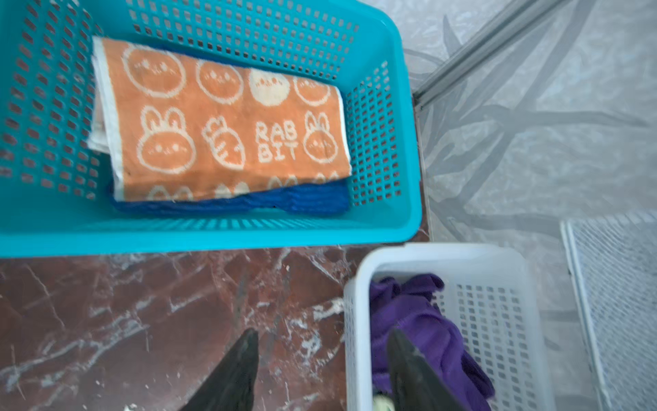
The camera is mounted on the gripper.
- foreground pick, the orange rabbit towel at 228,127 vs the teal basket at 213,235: the teal basket
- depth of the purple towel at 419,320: 25.1 cm
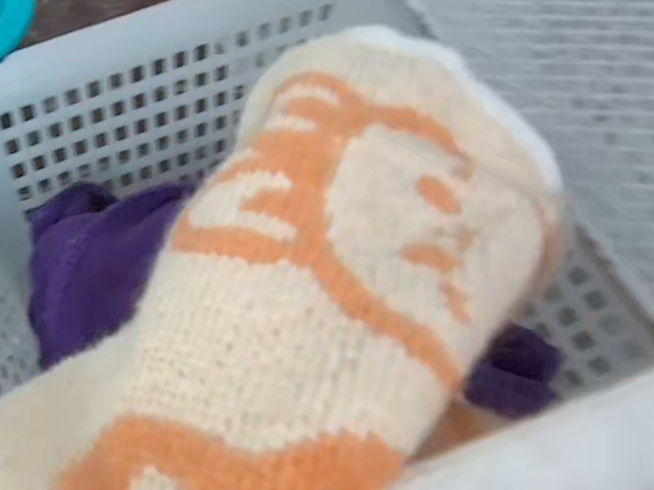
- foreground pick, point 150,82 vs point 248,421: point 248,421
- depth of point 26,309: 27.8 cm
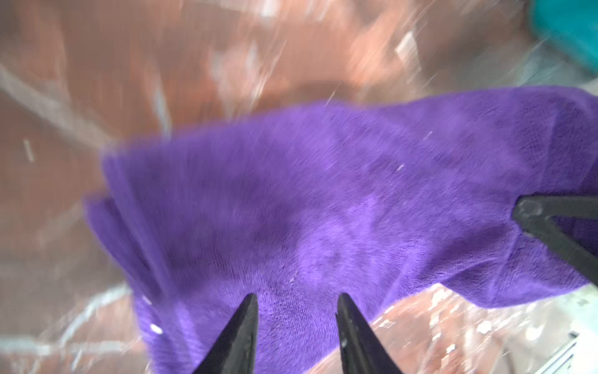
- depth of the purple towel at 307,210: 12.4 cm
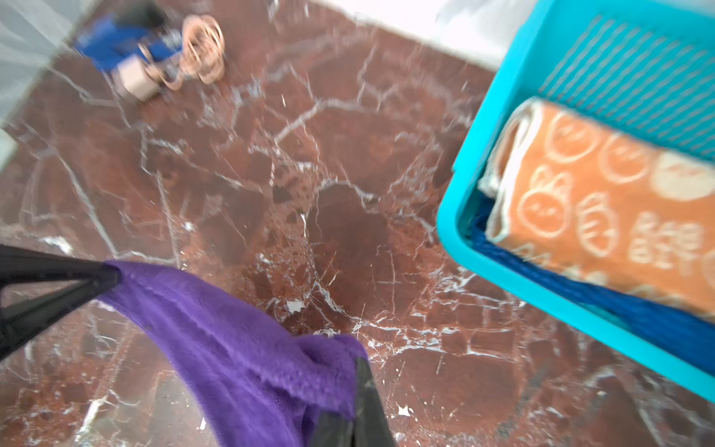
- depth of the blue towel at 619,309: 24.6 cm
